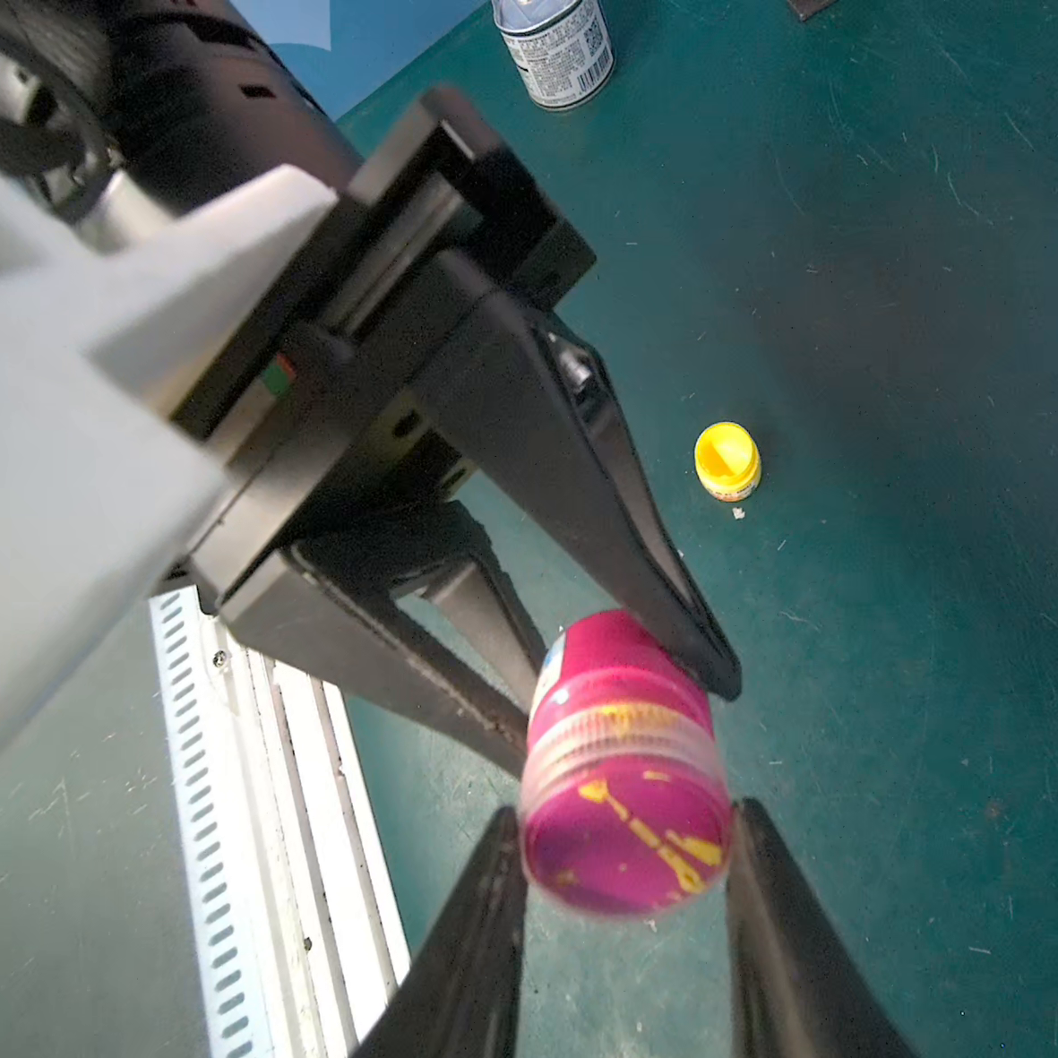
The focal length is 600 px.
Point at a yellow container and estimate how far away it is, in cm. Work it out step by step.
Location: (730, 464)
Opposite edges: (711, 425), (743, 498)
Size in the image = √((743 − 711)² + (498 − 425)²) = 80 px
Physical size ≈ 4.0 cm
Depth = focal length × physical size ÷ size in the image = 600 × 4.0 ÷ 80 = 30.0 cm
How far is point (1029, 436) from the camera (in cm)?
30.3
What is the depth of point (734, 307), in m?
0.373
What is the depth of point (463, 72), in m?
0.522
